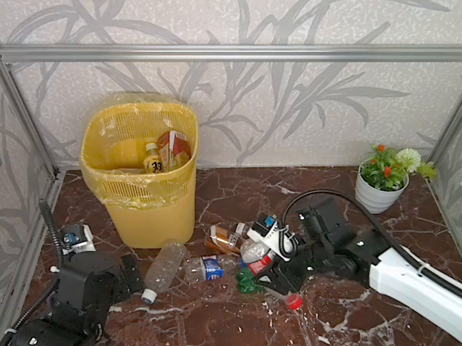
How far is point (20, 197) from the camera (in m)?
1.111
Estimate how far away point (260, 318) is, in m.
0.928
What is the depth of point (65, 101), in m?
1.086
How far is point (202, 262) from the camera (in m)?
0.971
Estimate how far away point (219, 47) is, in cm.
96.0
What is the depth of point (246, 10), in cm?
90.4
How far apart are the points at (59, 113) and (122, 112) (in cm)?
26.3
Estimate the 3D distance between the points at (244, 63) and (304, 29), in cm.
16.5
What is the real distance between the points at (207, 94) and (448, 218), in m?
0.786
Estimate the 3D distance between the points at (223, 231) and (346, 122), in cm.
49.2
